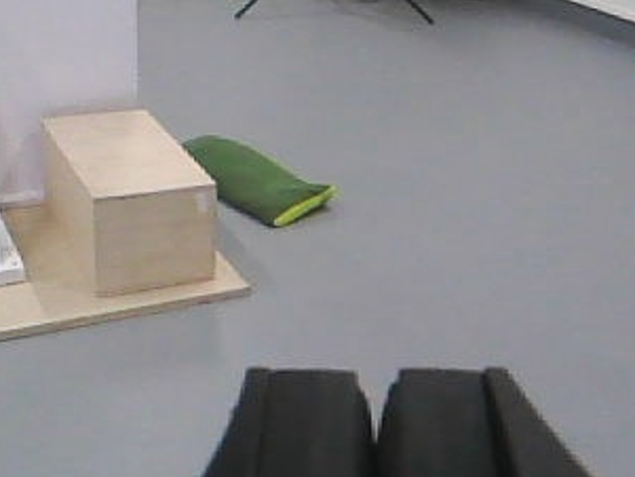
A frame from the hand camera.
Input: Camera distance of the point at [102, 321]? Measure in centimetres. A rough figure will do.
Output: 191 cm
Input: Give me the depth of the point at [74, 136]. Measure in centimetres. A rough figure will do.
Output: 217 cm
Input: Estimate how far the point at [534, 296] lies from the point at [102, 321] in the physical scene. Measure in centimetres. A rough figure will do.
Output: 84 cm
Input: Can you tell how far the point at [378, 178] is from the camera? Measure in centimetres. A rough figure will do.
Output: 265 cm
Input: Hey, which is nearer the camera, the point at [91, 290] or the point at [406, 180]?
Output: The point at [91, 290]
